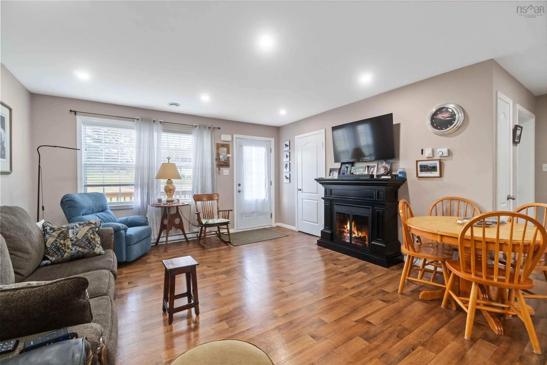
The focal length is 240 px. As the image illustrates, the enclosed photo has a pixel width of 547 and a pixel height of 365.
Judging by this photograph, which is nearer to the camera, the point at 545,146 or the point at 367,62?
the point at 367,62

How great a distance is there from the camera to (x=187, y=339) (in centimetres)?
175

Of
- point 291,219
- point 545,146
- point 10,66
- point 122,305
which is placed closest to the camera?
point 122,305

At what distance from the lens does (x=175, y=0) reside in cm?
170

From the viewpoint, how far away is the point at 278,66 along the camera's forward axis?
2711 mm

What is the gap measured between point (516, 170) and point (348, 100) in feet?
8.36

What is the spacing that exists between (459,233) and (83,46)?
3.67 metres

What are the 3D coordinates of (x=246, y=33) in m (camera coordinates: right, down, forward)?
(-0.23, -1.32, 2.09)

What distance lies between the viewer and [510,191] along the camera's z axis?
3.00 metres

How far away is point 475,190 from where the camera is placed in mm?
2705

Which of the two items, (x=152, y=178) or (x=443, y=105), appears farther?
(x=152, y=178)

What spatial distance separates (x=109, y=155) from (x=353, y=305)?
4300 mm

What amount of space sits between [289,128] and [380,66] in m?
2.95

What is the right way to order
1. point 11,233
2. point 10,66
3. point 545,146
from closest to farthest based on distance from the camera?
1. point 11,233
2. point 10,66
3. point 545,146

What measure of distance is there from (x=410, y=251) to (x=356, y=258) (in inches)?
52.2

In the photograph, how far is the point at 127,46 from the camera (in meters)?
2.27

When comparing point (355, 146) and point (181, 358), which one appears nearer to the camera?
point (181, 358)

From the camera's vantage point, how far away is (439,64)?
2713 millimetres

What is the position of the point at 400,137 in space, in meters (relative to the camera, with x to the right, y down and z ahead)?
(1.82, -0.64, 3.39)

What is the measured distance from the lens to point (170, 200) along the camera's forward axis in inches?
165

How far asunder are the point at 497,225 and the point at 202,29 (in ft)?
9.01

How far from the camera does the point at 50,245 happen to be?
2.06 meters

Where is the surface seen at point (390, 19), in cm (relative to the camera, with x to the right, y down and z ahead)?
(95, -132, 192)
